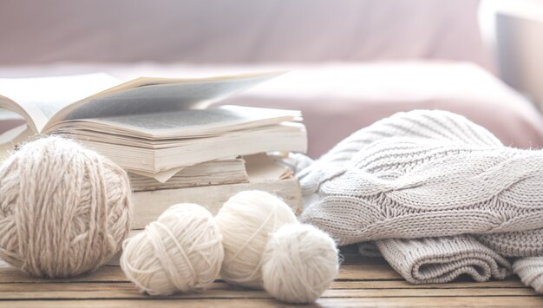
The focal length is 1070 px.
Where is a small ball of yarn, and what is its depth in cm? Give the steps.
Location: (174, 252)
Edge pixels: (127, 277), (218, 229)
Apparent size = sqrt((218 - 127)^2 + (277 - 229)^2) = 103 px
Actual size: about 6.0 cm
Depth = focal length * actual size / apparent size = 1070 * 6.0 / 103 = 62.3 cm
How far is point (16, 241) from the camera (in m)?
0.647
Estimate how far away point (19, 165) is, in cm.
65.0
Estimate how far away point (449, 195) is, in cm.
68.4
